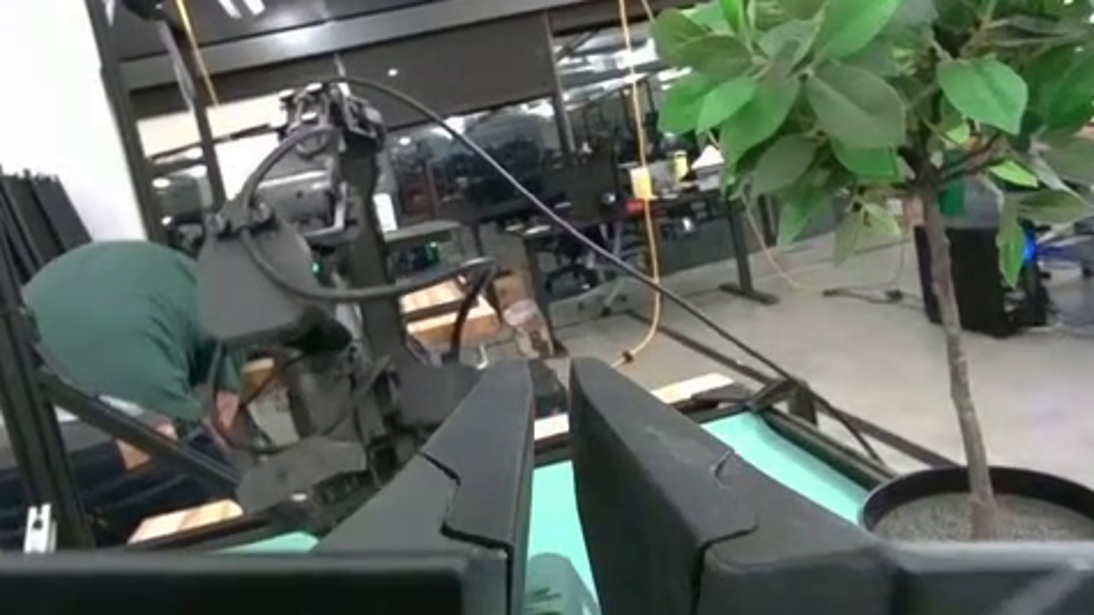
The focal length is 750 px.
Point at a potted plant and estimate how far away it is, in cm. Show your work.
Pixel: (903, 54)
Edge pixels: (661, 54), (1086, 218)
Apparent span = √((1086 - 661)² + (218 - 54)²) = 456 px
Actual span ≈ 20.5 cm
Distance = focal length × actual span / apparent span = 750 × 20.5 / 456 = 33.7 cm
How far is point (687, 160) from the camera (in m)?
4.507
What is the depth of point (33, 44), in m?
3.510
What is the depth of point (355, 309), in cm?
41.7
